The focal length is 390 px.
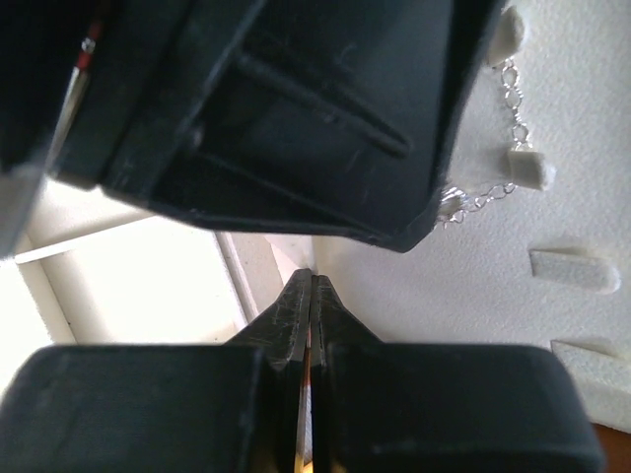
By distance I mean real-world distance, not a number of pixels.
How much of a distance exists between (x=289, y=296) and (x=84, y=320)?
0.488ft

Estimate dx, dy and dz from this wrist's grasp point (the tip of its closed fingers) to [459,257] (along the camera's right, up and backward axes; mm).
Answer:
(45, 12, 36)

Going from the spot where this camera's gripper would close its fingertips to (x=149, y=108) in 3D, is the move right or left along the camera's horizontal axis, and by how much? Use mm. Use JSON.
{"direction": "left", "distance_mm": 17}

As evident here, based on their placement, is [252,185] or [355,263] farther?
[355,263]

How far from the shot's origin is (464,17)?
0.06 m

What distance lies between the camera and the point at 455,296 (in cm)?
12.0

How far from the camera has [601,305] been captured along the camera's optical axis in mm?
88

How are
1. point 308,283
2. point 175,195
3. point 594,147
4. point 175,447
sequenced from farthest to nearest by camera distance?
1. point 308,283
2. point 594,147
3. point 175,195
4. point 175,447

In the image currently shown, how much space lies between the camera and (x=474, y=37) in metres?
0.07

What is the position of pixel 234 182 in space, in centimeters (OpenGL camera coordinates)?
(-1.3, 0.8, -6.1)

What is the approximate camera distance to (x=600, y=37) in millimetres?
65

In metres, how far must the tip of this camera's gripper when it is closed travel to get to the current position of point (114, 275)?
0.12

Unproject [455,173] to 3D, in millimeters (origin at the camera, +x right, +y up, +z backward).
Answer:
(37, 16, -102)

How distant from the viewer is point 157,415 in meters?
0.03

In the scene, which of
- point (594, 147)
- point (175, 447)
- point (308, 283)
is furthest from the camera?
point (308, 283)

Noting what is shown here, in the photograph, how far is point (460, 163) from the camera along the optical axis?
9.9cm

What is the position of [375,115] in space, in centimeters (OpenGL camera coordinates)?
(1.0, 2.1, -6.9)

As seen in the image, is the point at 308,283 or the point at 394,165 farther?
the point at 308,283

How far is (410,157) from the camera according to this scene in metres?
0.08

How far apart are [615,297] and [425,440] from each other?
81 millimetres

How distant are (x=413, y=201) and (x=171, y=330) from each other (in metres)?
0.18

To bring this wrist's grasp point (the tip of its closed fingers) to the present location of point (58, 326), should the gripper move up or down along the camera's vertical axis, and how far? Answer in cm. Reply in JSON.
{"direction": "down", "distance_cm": 2.9}

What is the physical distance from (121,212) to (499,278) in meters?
0.19

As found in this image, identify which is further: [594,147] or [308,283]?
[308,283]

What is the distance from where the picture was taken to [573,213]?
0.09 m

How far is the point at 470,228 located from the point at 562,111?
0.04m
